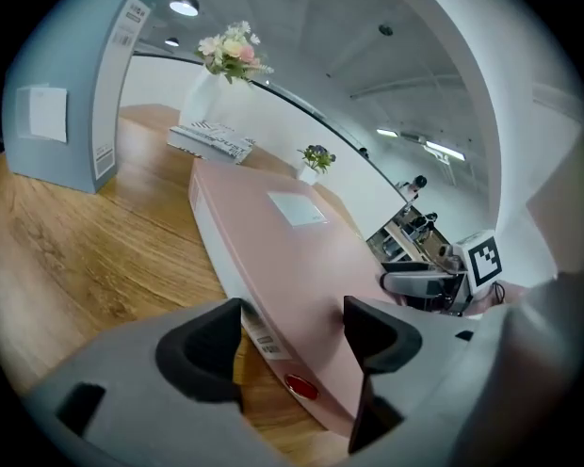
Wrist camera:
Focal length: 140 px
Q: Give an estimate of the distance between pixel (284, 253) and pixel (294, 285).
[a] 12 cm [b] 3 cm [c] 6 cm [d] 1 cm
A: b
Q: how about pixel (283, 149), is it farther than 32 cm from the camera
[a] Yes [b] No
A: a
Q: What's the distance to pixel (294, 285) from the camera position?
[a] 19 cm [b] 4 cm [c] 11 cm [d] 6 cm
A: c
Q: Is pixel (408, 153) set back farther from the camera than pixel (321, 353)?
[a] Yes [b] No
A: a
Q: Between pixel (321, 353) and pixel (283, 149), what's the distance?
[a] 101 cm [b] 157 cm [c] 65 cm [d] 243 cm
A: c
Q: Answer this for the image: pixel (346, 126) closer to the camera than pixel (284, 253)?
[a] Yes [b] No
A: b
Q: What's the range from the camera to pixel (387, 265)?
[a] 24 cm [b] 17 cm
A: a
